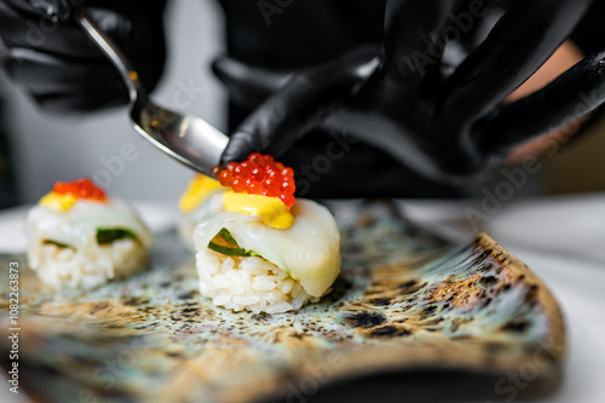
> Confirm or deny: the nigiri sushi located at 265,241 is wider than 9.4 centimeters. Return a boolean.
false
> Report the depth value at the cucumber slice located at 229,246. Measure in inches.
8.2 inches
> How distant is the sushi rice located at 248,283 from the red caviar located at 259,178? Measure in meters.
0.033 meters
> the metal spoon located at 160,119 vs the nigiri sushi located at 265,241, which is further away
the metal spoon
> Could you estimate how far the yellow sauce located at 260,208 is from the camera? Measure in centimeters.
20.2 centimeters
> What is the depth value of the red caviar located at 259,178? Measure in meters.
0.208 meters
